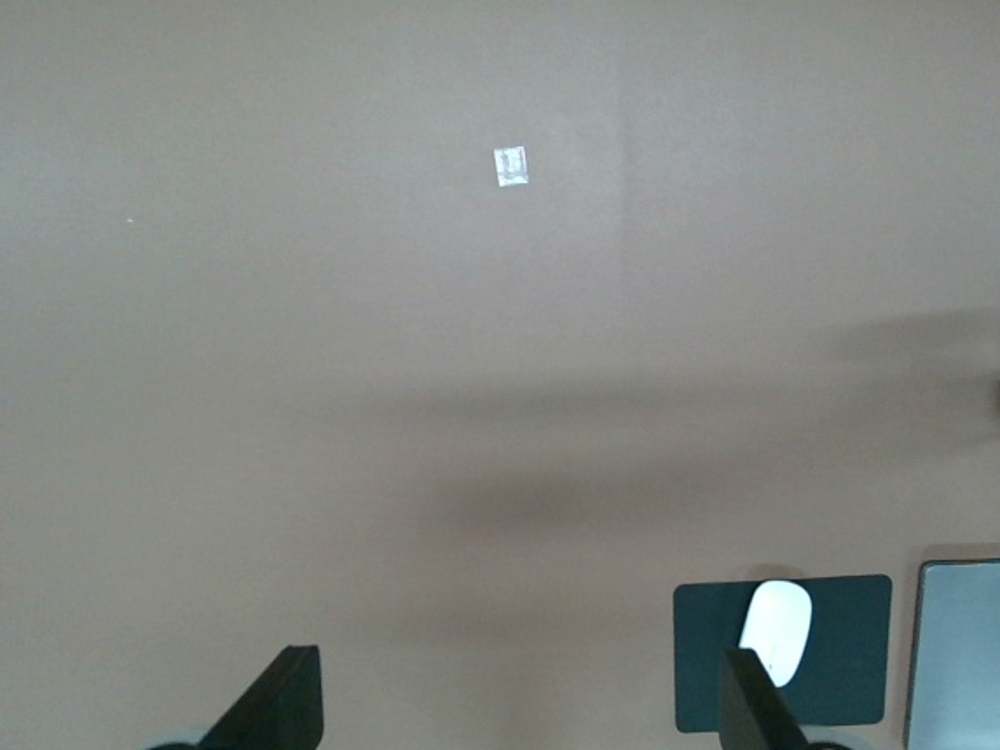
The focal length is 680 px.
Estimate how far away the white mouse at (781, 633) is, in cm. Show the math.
Real size ~ 6.2 cm
Endpoints: (743, 624), (806, 639)
Apparent size = sqrt((806 - 743)**2 + (639 - 624)**2) = 65 px
Depth = focal length * real size / apparent size = 680 * 6.2 / 65 = 64.9 cm
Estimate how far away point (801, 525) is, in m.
0.622
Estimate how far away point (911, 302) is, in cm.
57.7
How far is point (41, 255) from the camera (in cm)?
57.3
